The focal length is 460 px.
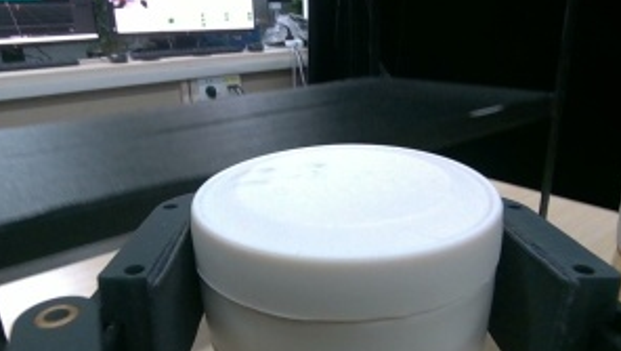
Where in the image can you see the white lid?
[345, 215]

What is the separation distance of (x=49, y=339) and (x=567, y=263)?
78 millimetres

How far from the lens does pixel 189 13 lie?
1.852 metres

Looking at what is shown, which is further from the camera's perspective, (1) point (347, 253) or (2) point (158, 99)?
(2) point (158, 99)

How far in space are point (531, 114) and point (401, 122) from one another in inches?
4.19

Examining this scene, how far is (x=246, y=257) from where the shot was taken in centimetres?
6.7

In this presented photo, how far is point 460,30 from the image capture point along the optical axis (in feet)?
4.057

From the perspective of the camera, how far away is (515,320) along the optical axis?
8.2cm

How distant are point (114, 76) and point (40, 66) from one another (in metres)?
0.297

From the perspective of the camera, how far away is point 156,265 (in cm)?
7.3

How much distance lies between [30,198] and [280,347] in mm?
129

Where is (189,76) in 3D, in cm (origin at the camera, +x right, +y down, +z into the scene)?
(-42.1, -34.3, 158.5)

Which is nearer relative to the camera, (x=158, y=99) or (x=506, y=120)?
(x=506, y=120)

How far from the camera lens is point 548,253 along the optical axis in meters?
0.077

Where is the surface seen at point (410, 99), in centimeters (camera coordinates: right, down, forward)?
(7.0, -5.3, 32.6)

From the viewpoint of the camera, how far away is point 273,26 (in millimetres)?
2022

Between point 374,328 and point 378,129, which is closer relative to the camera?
point 374,328

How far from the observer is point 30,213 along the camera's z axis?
0.142 m
